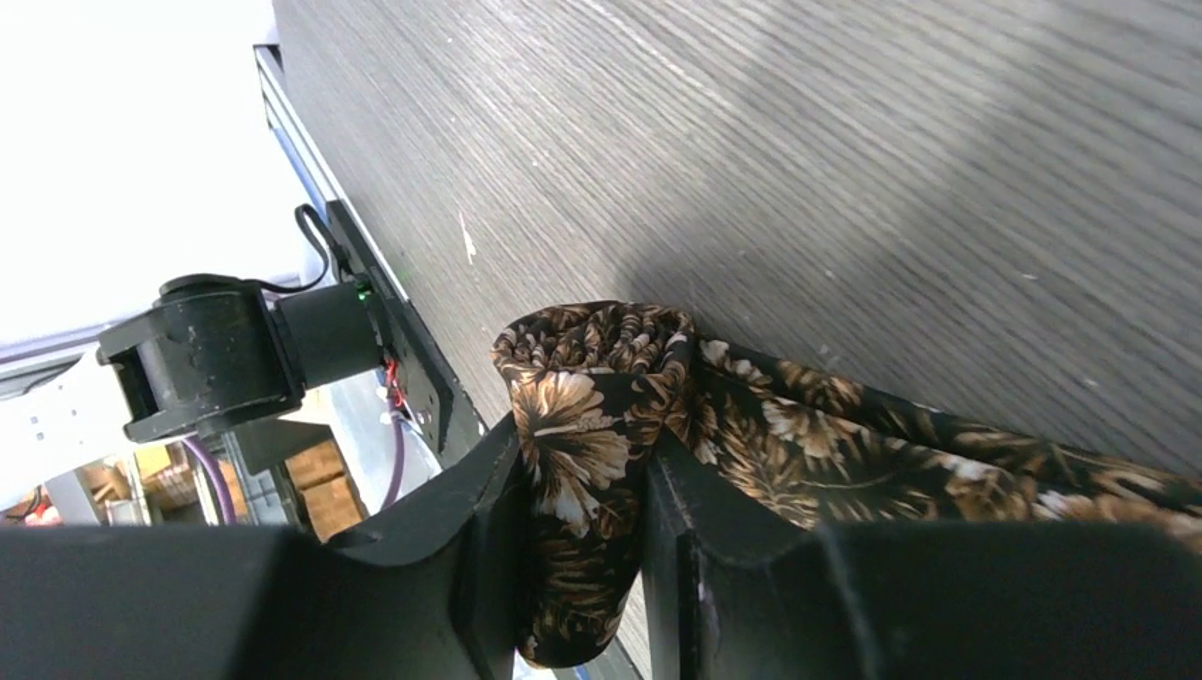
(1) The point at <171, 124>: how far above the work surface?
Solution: 0.082 metres.
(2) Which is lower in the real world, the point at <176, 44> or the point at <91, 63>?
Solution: The point at <176, 44>.
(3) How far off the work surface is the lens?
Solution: 0.104 metres.
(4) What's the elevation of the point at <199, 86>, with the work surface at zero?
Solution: 0.052 metres.
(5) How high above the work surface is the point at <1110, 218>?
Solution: 0.000 metres.
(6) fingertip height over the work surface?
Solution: 0.037 metres.
